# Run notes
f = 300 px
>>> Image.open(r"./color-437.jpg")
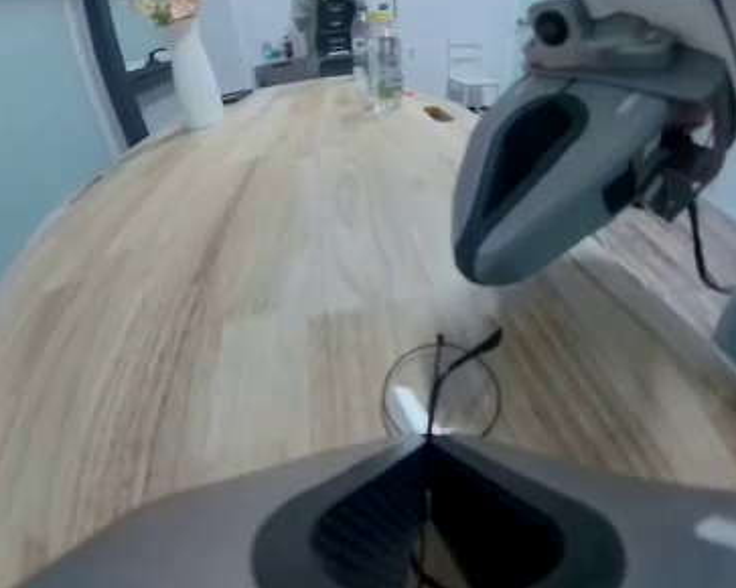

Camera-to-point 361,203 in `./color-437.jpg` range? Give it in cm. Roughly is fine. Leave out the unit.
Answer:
27
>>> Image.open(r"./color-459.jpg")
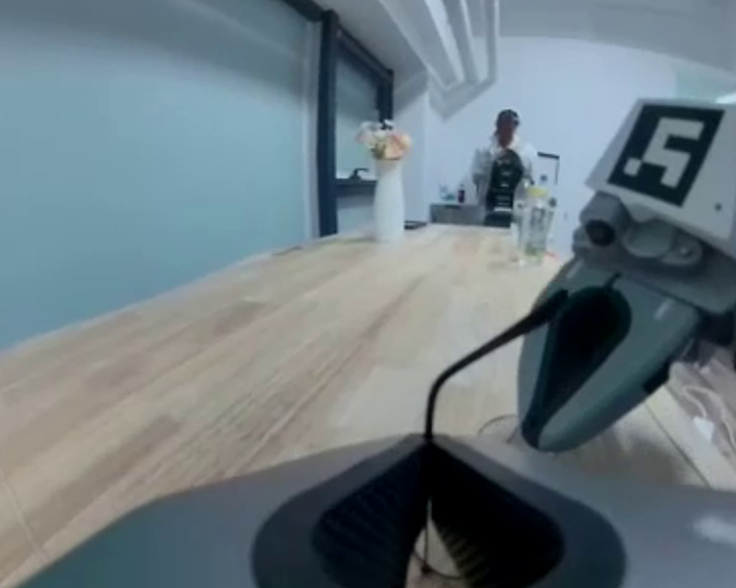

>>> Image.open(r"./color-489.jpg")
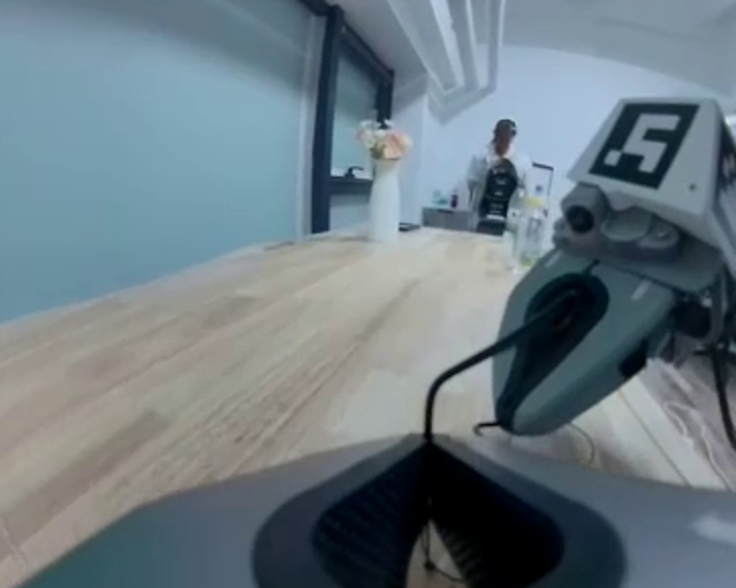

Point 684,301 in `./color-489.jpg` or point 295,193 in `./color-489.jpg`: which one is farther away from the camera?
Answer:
point 295,193 in `./color-489.jpg`
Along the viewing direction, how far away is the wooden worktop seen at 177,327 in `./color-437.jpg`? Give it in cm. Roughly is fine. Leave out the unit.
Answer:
19
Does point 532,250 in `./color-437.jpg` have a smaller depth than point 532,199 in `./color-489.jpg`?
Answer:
yep
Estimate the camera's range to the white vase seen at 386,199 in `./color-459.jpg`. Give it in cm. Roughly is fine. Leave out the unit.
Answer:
87
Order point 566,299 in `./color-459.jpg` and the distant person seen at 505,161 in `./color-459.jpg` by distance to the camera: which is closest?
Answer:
point 566,299 in `./color-459.jpg`
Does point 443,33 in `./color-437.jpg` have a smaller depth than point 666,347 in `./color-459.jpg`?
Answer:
nope
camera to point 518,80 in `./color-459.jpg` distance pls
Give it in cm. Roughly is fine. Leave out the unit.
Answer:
260
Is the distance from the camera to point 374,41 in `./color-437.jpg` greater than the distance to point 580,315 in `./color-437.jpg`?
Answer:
yep
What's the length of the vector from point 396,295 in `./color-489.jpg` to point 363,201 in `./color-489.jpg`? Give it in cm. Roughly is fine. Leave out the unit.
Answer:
189
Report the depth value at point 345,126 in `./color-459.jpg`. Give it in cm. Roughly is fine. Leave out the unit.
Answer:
179
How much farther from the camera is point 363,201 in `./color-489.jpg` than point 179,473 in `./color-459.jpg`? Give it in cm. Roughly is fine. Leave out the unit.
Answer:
206
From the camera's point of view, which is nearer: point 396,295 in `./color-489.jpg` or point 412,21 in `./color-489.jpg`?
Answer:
point 396,295 in `./color-489.jpg`
